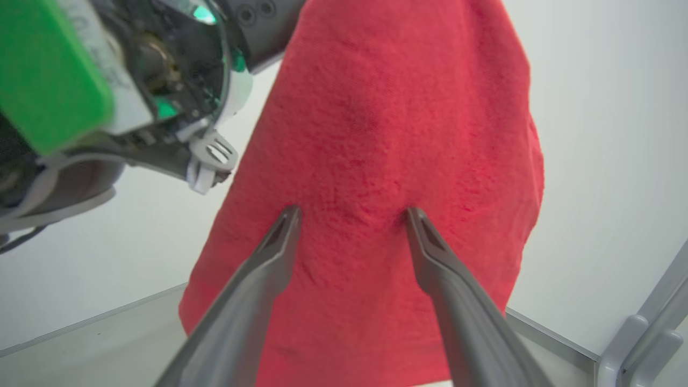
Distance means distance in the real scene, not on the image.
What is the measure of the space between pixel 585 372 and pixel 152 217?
48.35 inches

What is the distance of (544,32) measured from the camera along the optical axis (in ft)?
2.054

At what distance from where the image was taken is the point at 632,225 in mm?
579

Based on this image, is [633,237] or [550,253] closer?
[633,237]

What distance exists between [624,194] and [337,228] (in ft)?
2.623

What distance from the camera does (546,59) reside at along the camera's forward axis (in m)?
0.634

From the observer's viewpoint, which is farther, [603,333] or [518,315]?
[518,315]

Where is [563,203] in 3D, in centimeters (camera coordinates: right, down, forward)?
(56.3, 2.6, 66.3)

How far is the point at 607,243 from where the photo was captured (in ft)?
2.014

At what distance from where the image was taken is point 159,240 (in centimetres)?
69.4

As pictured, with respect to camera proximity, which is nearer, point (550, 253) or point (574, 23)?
point (574, 23)

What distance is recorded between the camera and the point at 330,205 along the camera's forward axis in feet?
0.360

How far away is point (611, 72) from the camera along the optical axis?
55.9 cm

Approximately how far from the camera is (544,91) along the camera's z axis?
2.126 ft

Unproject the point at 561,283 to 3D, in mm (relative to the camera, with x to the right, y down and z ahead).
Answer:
(585, 243, 690)

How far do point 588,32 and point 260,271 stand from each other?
2.827 feet

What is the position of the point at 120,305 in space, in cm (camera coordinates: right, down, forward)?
(-59.7, 29.9, 67.6)

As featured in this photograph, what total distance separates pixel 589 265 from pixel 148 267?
45.22 inches

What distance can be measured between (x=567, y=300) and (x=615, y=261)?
6.10 inches

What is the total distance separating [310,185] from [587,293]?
88.2cm

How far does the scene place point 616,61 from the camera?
55.0cm
